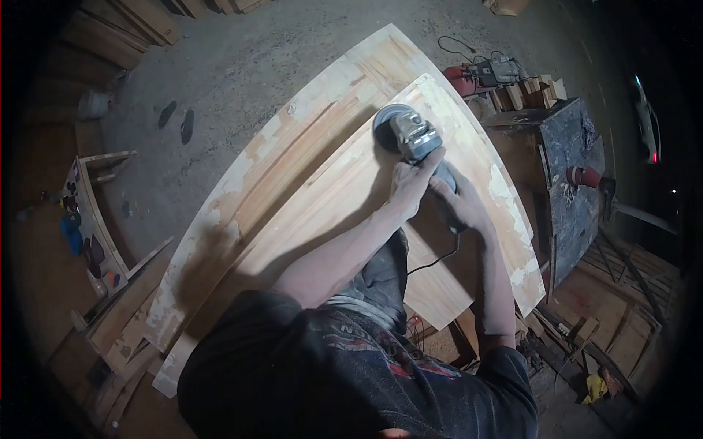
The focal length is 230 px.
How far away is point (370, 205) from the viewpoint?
0.487 metres

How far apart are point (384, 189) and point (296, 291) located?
0.276m

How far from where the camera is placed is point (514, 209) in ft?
1.735

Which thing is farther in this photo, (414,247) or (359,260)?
(414,247)

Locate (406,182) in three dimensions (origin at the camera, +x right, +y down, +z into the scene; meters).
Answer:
(0.095, -0.057, 0.379)

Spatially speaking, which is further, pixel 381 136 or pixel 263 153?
pixel 263 153

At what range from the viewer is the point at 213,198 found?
709 mm

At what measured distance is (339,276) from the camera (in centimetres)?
35.9

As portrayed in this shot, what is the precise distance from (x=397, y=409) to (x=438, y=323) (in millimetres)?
1024

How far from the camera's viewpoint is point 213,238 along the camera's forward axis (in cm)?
75.6

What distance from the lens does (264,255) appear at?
486 mm

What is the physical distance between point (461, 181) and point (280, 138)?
1.872 ft

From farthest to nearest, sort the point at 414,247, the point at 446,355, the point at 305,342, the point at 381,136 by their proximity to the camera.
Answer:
the point at 446,355 → the point at 414,247 → the point at 381,136 → the point at 305,342

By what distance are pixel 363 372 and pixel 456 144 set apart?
0.489 m

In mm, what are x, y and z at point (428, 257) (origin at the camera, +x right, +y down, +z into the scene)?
(327, 177, 899)

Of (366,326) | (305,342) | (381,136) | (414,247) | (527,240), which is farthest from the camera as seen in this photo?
(414,247)

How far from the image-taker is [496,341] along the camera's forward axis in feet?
0.969

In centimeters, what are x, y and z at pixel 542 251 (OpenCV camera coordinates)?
(163.1, 30.7, 138.8)

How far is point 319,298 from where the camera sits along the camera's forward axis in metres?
0.352

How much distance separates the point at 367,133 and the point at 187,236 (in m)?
0.810

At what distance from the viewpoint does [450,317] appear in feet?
3.213

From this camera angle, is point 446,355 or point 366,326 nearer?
point 366,326

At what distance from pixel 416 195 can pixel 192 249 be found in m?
0.876
